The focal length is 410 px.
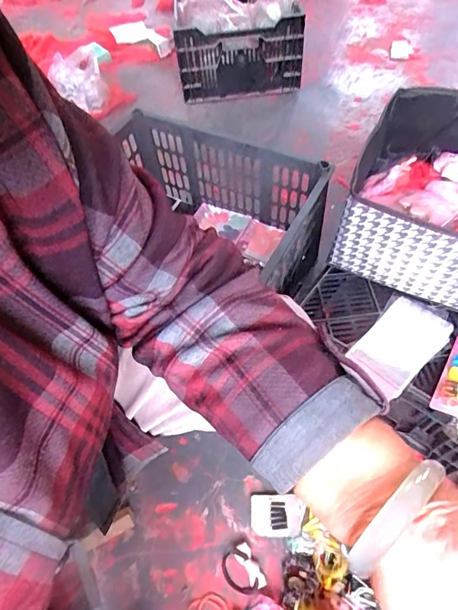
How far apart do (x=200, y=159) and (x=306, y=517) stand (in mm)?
765

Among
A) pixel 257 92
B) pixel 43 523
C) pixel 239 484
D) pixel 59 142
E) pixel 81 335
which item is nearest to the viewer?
pixel 59 142

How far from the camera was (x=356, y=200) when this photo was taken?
586 mm

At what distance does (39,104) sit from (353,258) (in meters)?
0.58

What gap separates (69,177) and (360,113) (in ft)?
4.56

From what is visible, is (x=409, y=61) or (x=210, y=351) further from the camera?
(x=409, y=61)

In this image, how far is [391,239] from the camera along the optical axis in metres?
0.60

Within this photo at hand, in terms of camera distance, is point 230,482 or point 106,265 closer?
point 106,265

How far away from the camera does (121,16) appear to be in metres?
2.08

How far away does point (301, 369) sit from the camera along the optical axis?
25.0 centimetres

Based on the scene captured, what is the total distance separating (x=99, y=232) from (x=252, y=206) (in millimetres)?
775

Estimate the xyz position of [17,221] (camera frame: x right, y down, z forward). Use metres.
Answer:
(-0.108, -0.043, 0.209)

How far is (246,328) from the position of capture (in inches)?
10.69

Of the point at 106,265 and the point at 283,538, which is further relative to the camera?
the point at 283,538

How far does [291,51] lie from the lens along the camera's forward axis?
1.41 meters

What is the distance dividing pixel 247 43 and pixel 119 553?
1.52 metres

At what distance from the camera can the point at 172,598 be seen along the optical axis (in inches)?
25.58

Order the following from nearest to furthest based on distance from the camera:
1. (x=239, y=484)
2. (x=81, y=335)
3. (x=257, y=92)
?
(x=81, y=335) → (x=239, y=484) → (x=257, y=92)

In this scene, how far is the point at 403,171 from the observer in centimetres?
75.5

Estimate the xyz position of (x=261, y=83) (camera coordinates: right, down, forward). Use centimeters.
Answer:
(11.7, -80.6, 147.8)

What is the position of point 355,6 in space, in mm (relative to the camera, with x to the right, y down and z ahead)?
(650, -1535, 2092)

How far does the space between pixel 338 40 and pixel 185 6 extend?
71.1 centimetres

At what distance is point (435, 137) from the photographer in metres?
0.75
